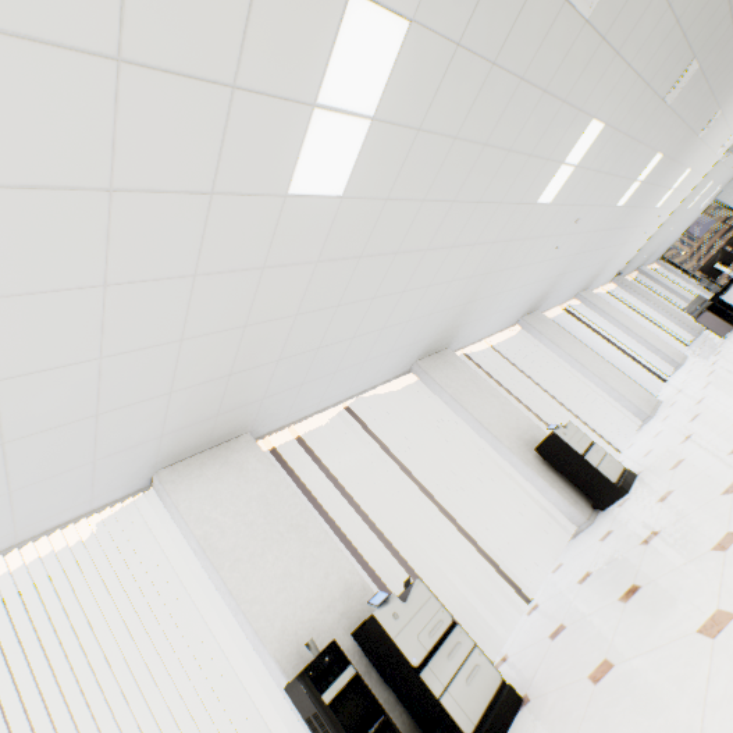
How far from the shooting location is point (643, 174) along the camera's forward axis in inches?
328

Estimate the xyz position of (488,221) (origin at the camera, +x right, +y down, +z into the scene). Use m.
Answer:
(1.31, -1.57, 4.96)

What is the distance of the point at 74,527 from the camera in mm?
3382

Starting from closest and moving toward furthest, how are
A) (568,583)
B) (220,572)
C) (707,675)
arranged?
(707,675)
(220,572)
(568,583)

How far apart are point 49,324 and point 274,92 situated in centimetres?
156

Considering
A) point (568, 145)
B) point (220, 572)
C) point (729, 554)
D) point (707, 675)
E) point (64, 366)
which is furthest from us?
point (568, 145)

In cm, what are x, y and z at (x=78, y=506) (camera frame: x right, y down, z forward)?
(-220, 107, 323)

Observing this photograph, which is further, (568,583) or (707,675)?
(568,583)

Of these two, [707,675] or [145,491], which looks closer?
[707,675]

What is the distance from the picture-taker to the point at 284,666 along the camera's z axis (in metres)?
3.05

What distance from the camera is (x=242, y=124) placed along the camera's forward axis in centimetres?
209

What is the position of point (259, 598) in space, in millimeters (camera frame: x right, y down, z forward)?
(-817, 1754, 3299)

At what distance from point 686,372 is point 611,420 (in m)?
2.46

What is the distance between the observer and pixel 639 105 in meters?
5.71

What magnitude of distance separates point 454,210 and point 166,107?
294 centimetres

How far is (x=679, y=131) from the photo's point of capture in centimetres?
799

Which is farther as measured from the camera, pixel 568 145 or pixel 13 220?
pixel 568 145

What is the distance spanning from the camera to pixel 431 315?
226 inches

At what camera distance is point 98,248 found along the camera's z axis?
199cm

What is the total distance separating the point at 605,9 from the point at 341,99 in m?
2.75

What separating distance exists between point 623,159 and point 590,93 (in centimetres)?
283

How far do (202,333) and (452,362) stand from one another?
4.83 meters

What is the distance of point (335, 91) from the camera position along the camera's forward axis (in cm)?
235
